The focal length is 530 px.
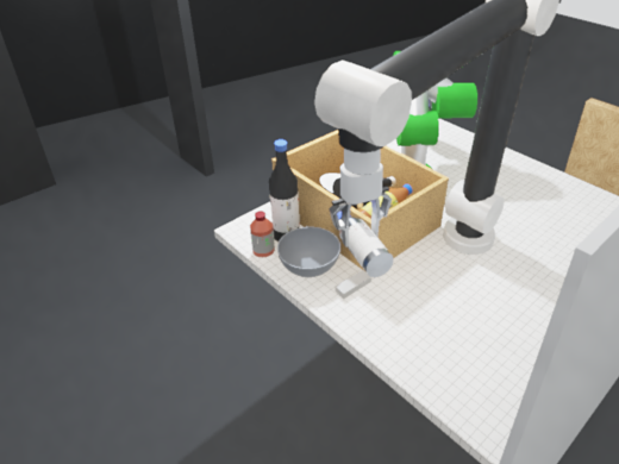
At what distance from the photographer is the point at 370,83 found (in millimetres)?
802

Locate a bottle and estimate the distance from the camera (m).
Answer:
(368, 249), 0.974 m

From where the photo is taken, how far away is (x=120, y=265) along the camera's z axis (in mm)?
2338

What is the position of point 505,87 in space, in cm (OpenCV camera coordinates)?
(44.8, -33.1, 117.1)

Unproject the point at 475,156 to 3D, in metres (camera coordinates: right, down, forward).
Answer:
(0.417, -0.189, 1.301)

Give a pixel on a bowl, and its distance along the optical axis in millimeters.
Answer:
(308, 251), 1454 millimeters

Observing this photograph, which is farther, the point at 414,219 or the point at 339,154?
the point at 339,154

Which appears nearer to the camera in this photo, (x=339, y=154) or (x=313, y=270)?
(x=313, y=270)

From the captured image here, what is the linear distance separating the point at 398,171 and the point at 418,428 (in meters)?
0.82

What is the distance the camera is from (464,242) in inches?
56.14

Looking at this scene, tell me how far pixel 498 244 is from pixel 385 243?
13.77 inches

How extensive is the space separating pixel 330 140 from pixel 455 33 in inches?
28.60

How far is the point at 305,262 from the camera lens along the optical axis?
1.43 meters

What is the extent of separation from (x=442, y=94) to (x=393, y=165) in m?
0.26

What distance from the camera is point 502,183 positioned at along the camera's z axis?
1694 mm

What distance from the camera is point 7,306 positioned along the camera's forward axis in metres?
2.18

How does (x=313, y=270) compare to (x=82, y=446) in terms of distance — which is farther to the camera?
(x=82, y=446)

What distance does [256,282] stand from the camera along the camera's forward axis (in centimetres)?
223.5

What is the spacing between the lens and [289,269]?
4.413ft
